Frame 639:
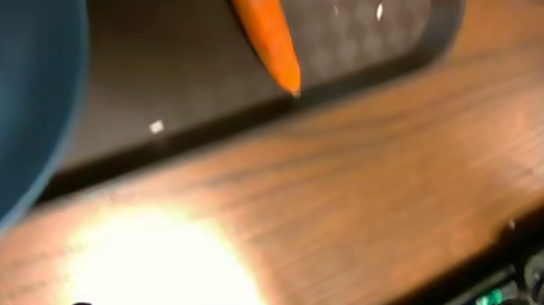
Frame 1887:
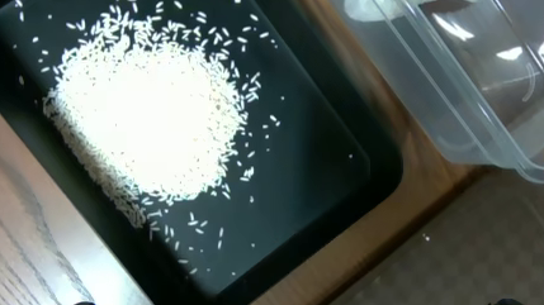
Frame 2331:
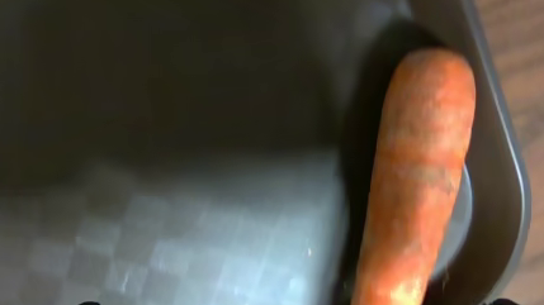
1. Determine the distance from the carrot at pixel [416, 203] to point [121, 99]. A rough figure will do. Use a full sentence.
The distance from the carrot at pixel [416, 203] to point [121, 99] is 98 millimetres.
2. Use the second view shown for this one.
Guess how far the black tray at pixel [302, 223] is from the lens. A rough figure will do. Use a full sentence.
The picture puts the black tray at pixel [302, 223] at a depth of 301 millimetres.
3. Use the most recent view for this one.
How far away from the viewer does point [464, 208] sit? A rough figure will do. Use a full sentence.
Point [464, 208] is at a depth of 151 millimetres.
